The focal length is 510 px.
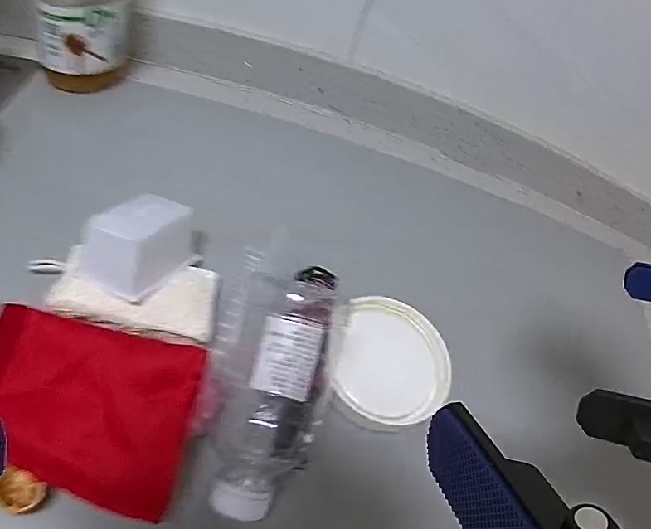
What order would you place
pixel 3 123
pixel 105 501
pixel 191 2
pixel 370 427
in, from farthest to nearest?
pixel 191 2
pixel 3 123
pixel 370 427
pixel 105 501

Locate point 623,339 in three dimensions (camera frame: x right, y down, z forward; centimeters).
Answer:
(31.5, 7.4, 46.3)

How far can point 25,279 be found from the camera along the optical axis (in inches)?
11.90

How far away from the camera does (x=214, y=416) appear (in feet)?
0.93

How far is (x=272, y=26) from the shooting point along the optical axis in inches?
18.33

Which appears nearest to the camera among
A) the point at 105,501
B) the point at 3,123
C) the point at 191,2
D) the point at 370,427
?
the point at 105,501

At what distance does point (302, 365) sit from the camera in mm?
295

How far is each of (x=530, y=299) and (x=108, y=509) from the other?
0.39 metres

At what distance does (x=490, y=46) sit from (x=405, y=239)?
0.21 metres

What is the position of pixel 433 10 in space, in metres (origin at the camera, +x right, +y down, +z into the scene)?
(0.112, -0.236, 0.434)

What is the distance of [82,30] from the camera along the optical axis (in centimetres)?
37.7

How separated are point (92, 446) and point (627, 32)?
1.837ft

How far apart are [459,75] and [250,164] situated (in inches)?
9.18

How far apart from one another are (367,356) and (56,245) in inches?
9.14

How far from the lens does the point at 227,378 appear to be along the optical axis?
29.3 centimetres

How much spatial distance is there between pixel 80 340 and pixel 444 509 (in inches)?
9.75

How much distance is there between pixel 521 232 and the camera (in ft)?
1.65

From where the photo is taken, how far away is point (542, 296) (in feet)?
1.49

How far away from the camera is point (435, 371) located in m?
0.35

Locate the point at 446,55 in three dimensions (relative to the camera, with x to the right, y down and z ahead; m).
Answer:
(0.127, -0.203, 0.466)

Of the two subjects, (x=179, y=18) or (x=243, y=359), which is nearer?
(x=243, y=359)

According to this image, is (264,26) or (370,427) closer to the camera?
(370,427)
